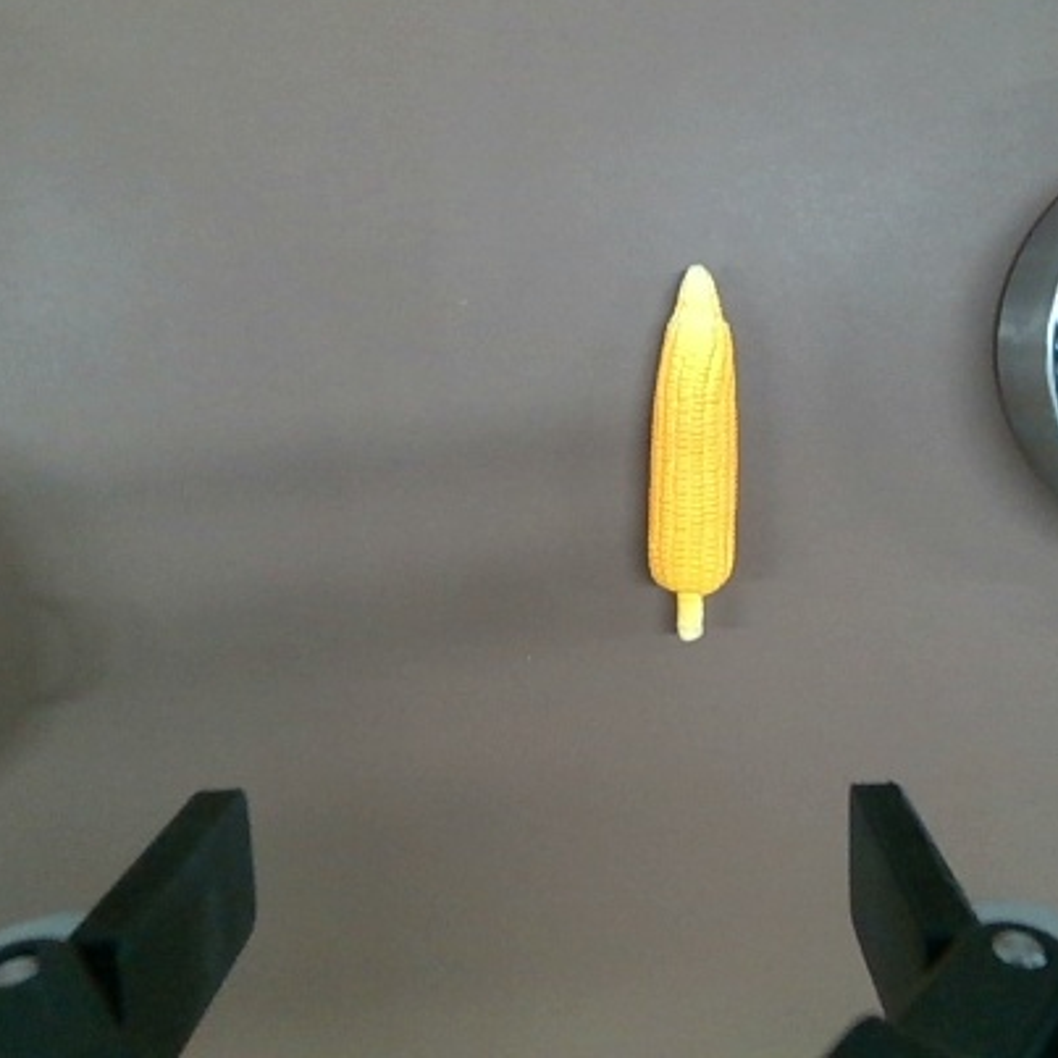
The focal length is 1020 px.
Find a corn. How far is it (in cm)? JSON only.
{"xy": [694, 429], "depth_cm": 54.7}
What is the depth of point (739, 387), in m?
0.589
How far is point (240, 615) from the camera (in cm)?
61.5
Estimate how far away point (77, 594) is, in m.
0.617
